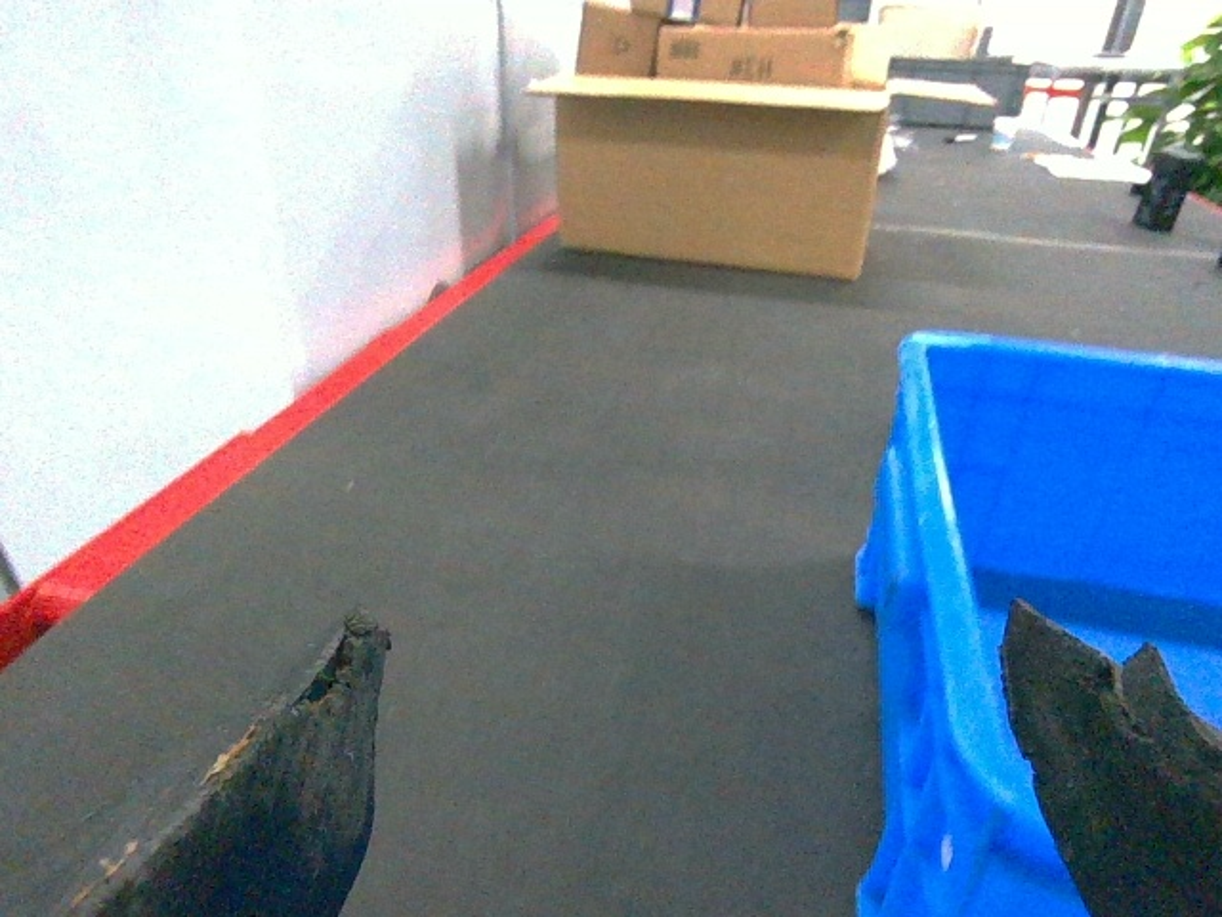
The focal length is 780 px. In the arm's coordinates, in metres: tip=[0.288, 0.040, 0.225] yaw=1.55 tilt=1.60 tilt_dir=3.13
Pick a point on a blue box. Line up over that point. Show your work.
Blue box: pixel (1051, 476)
Going straight down, the gripper lands: below the image
Gap right in the image ≈ 0.251 m
Gap up in the image ≈ 0.333 m
Image right, in the arm's axes = (cos(yaw), sin(yaw)) = (cos(1.55), sin(1.55)) = (0.021, 1.000)
Image up, in the arm's axes = (-sin(yaw), cos(yaw)) = (-1.000, 0.021)
Move = gap right × image right + gap up × image up = 0.251 × (0.021, 1.000) + 0.333 × (-1.000, 0.021) = (-0.328, 0.258) m
New position = tip + move = (0.288, 0.040) + (-0.328, 0.258) = (-0.040, 0.298) m
Distance to move = √((-0.328)² + 0.258²) = 0.417 m
Lined up already (within 0.02 m)? 0.417 ≥ 0.02, so no
